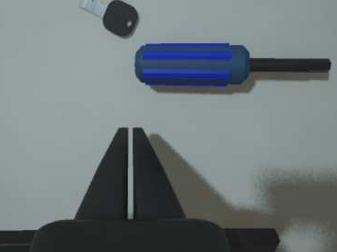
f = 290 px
Q: To center the gripper on the key, go left or right?
A: Left, no doubt.
Q: how far do I still have to push forward to be even with the key
In millimeters, please.
A: Looks like 39 millimetres.
